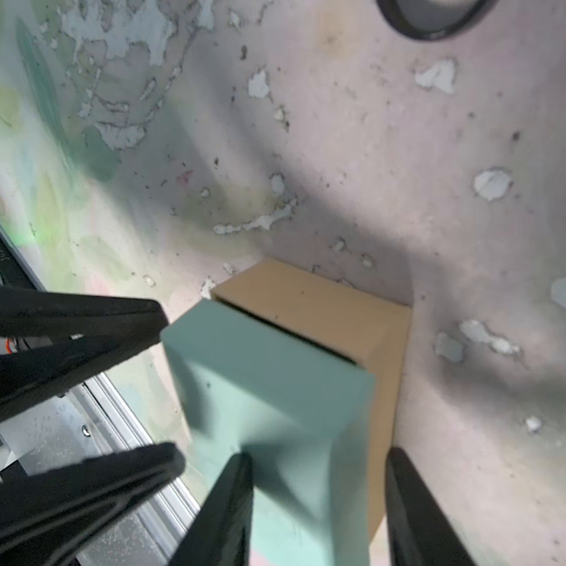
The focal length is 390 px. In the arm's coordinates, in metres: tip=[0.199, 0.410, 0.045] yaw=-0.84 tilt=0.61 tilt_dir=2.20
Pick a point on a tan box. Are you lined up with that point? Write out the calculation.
Tan box: pixel (321, 310)
Spot straight below the gripper: (310, 465)
Offset right in the picture ≈ -0.010 m, after correcting for the viewing angle (in raw pixels, the point is right of the landing spot)
Offset up in the picture ≈ 0.028 m
Picture right, in the arm's axes = (cos(yaw), sin(yaw)) = (cos(-0.84), sin(-0.84)) = (0.667, -0.745)
Picture up, in the arm's axes = (-sin(yaw), cos(yaw)) = (0.745, 0.667)
Move = offset right · picture right + offset up · picture up = -0.010 · (0.667, -0.745) + 0.028 · (0.745, 0.667) = (0.014, 0.026) m
Goal = tip + move = (0.199, 0.410) + (0.014, 0.026) = (0.213, 0.436) m
Length of the move = √(0.014² + 0.026²) = 0.030 m
Lined up (within 0.02 m)? 0.030 ≥ 0.02, so no
